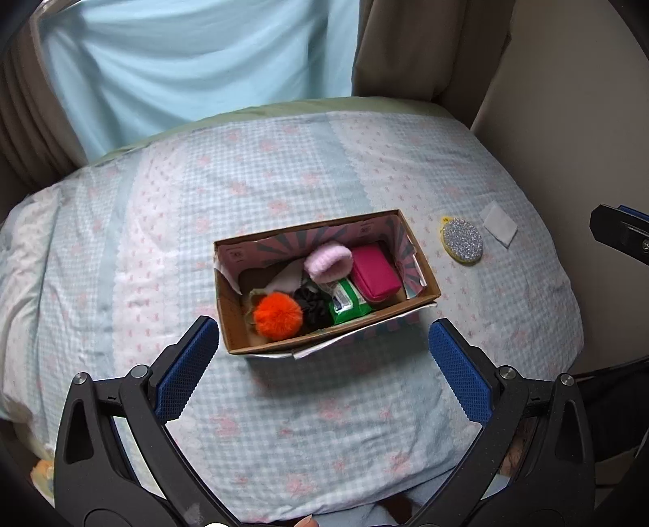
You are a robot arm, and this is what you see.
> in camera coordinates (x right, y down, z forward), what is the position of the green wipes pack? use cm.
[3.6, 8.7, 39.4]
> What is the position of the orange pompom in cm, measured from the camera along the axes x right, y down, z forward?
[-6.6, 9.6, 34.3]
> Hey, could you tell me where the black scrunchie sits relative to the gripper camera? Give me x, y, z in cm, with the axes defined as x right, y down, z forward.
[-1.8, 9.2, 37.9]
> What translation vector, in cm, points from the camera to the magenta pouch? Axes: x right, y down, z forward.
[8.1, 4.2, 40.9]
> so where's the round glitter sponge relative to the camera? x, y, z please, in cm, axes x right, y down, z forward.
[30.2, -1.6, 49.0]
